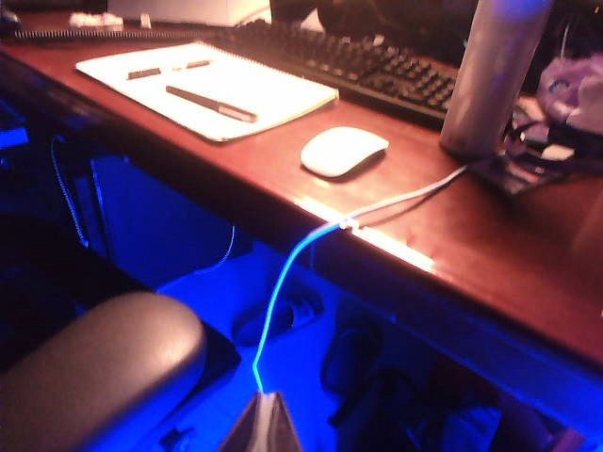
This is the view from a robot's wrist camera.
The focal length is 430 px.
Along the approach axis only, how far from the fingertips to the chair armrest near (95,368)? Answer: 128 millimetres
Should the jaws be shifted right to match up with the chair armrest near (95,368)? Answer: Nope
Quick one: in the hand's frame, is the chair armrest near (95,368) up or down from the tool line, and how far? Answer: Down 131 millimetres
